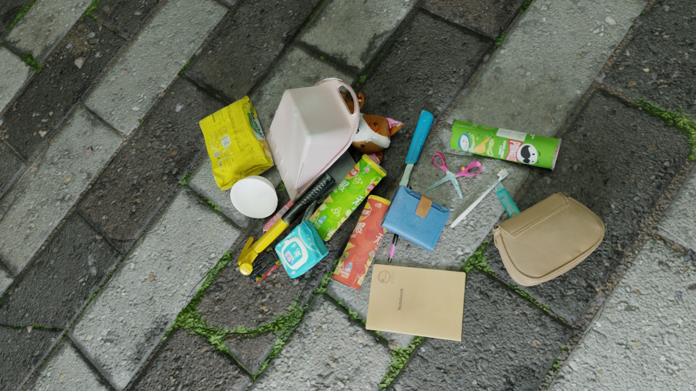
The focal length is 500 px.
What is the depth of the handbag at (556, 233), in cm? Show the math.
Edge pixels: (503, 264), (595, 213)
Physical size ≈ 21.5 cm
Size in the image = √((595 - 503)² + (264 - 213)²) = 105 px
Depth = focal length · physical size / size in the image = 500 · 21.5 / 105 = 102.4 cm
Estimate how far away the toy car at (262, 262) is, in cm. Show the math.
Edge pixels: (249, 276), (277, 253)
Physical size ≈ 8.8 cm
Size in the image = √((277 - 249)² + (276 - 253)²) = 36 px
Depth = focal length · physical size / size in the image = 500 · 8.8 / 36 = 122.2 cm
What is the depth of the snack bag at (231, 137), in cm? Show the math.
Edge pixels: (222, 107), (247, 176)
Physical size ≈ 19.1 cm
Size in the image = √((247 - 222)² + (176 - 107)²) = 73 px
Depth = focal length · physical size / size in the image = 500 · 19.1 / 73 = 130.8 cm
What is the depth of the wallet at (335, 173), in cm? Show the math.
Edge pixels: (354, 160), (318, 200)
Physical size ≈ 13.3 cm
Size in the image = √((354 - 318)² + (200 - 160)²) = 54 px
Depth = focal length · physical size / size in the image = 500 · 13.3 / 54 = 123.1 cm
